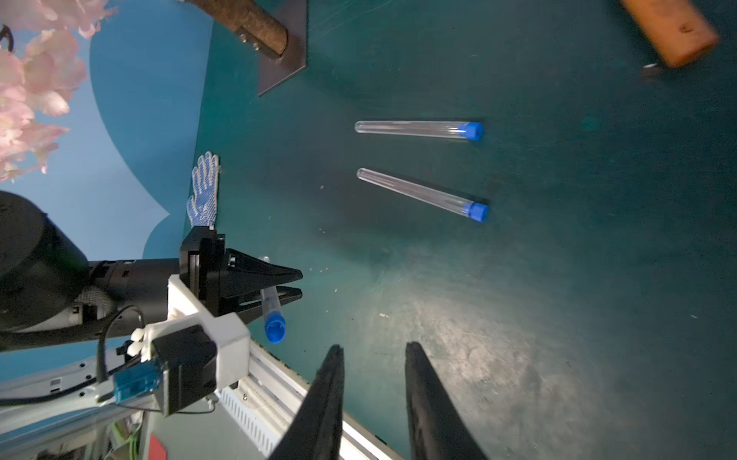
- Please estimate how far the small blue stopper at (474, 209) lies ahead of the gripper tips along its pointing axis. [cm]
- I'd say 16.4 cm.
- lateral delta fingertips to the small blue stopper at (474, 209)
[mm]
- From here, 100 mm right.
